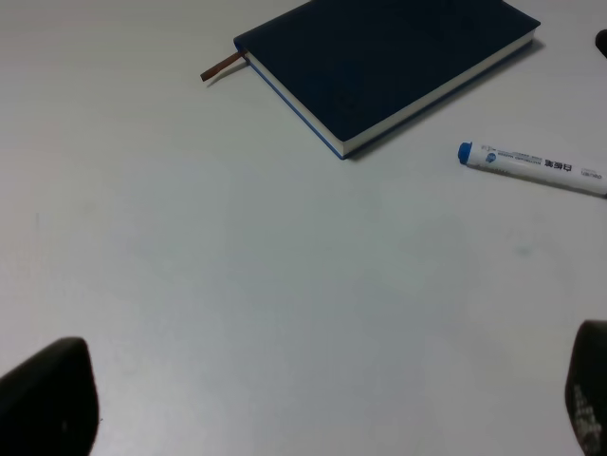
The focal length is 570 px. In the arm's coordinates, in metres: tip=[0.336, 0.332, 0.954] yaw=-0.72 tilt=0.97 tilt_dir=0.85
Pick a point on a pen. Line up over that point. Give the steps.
Pen: at (532, 166)
Spot straight below the gripper: below the image
Error right in the image ≈ 0.161 m
Error up in the image ≈ 0.225 m
Image right, in the arm's axes = (cos(yaw), sin(yaw)) = (cos(-0.72), sin(-0.72)) = (0.752, -0.659)
Image up, in the arm's axes = (-sin(yaw), cos(yaw)) = (0.659, 0.752)
Move = error right × image right + error up × image up = 0.161 × (0.752, -0.659) + 0.225 × (0.659, 0.752) = (0.269, 0.063) m
Target = tip + move = (0.336, 0.332) + (0.269, 0.063) = (0.605, 0.395) m
Length of the move = √(0.269² + 0.063²) = 0.276 m
Lined up before moving (within 0.02 m)? 0.276 ≥ 0.02, so no
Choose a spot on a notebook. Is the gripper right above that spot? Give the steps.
Notebook: at (380, 62)
Spot straight below the gripper: below the image
Error right in the image ≈ 0.058 m
Error up in the image ≈ 0.331 m
Image right, in the arm's axes = (cos(yaw), sin(yaw)) = (cos(-0.72), sin(-0.72)) = (0.752, -0.659)
Image up, in the arm's axes = (-sin(yaw), cos(yaw)) = (0.659, 0.752)
Move = error right × image right + error up × image up = 0.058 × (0.752, -0.659) + 0.331 × (0.659, 0.752) = (0.262, 0.211) m
Target = tip + move = (0.336, 0.332) + (0.262, 0.211) = (0.598, 0.543) m
Length of the move = √(0.262² + 0.211²) = 0.336 m
Lined up (within 0.02 m)? 0.336 ≥ 0.02, so no
